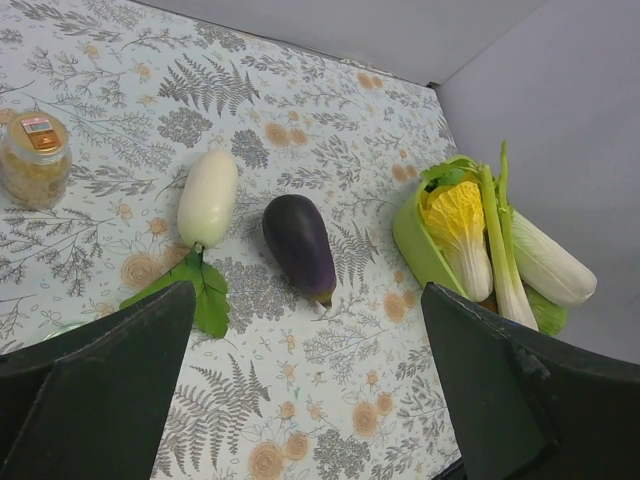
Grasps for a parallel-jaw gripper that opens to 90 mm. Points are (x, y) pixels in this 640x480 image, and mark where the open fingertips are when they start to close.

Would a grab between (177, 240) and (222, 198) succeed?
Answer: No

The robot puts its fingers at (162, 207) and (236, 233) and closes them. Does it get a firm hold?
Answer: Yes

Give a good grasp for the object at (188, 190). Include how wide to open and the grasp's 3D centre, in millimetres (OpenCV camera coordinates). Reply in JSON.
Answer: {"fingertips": [[167, 203], [233, 228]], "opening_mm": 78, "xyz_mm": [-123, -30, 438]}

